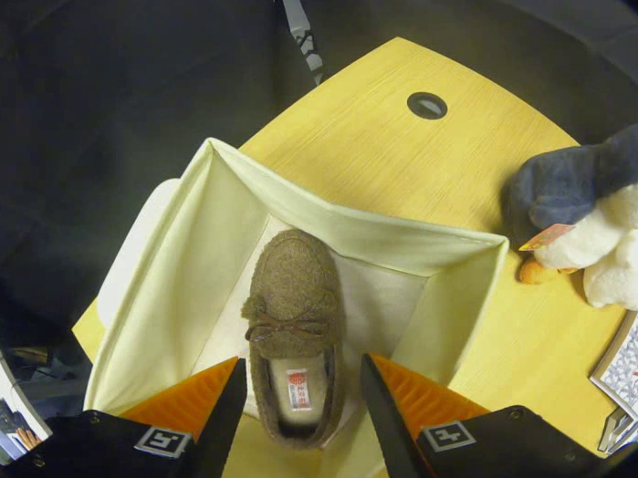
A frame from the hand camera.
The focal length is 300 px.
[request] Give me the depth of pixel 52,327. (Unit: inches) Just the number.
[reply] 31.6
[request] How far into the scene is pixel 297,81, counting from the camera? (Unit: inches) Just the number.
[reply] 31.3
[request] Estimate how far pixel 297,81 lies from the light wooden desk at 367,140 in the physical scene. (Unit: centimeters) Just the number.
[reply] 61.1
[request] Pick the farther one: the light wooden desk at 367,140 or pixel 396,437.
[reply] light wooden desk at 367,140
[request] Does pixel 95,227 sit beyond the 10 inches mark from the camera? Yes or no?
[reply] yes
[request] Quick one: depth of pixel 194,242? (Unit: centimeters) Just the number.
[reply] 20.4
